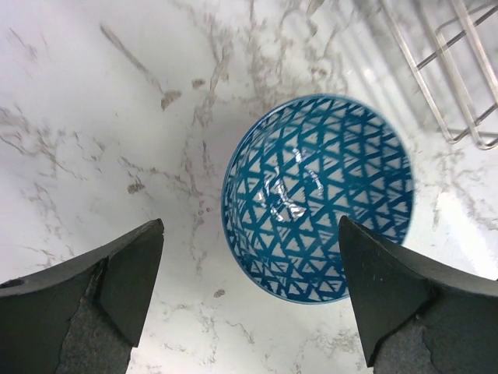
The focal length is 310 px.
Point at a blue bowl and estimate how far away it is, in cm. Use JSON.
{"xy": [322, 159], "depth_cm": 21.2}
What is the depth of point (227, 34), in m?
0.202
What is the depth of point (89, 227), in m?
0.193
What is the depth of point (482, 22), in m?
0.253
